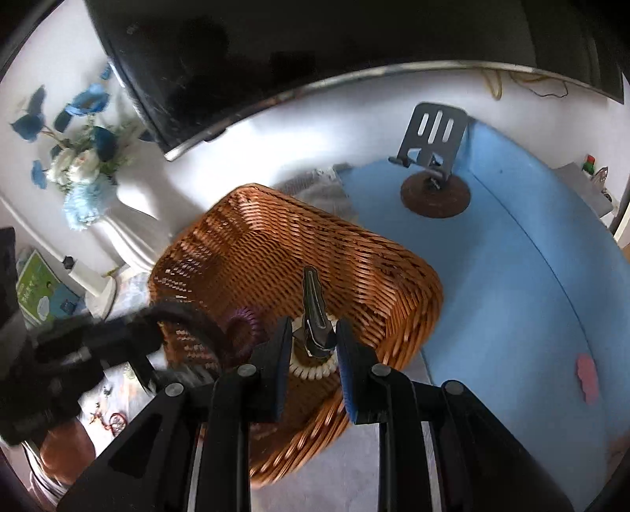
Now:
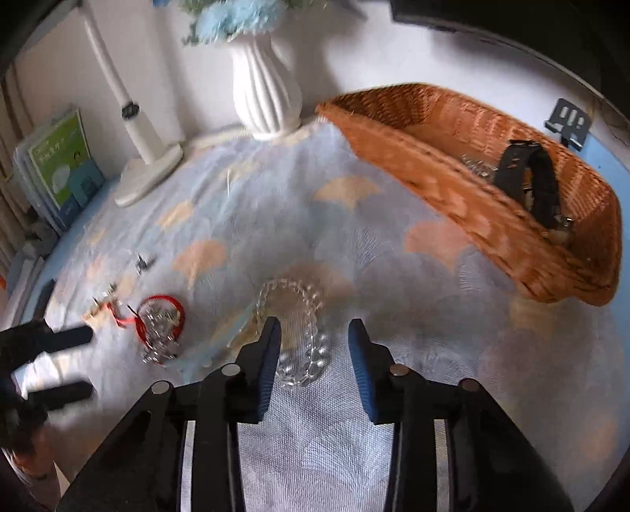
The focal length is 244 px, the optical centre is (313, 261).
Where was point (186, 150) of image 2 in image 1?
[117, 279]
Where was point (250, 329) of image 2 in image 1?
hidden
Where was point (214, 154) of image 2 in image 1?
[130, 291]
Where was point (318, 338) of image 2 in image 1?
hidden
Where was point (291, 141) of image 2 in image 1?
hidden
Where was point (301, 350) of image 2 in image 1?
hidden
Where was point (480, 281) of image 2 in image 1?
hidden
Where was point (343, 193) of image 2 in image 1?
hidden
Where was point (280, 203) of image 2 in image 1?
hidden
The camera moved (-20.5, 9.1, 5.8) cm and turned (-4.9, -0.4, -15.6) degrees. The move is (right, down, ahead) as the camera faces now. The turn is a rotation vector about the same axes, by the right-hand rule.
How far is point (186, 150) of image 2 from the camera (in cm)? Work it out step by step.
Same point in image 1: (117, 279)
Lens distortion: too large to triangulate
Depth ≈ 36.7 cm
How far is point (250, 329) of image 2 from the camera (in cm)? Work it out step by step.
Same point in image 1: hidden, so can't triangulate
Depth ≈ 14.6 cm
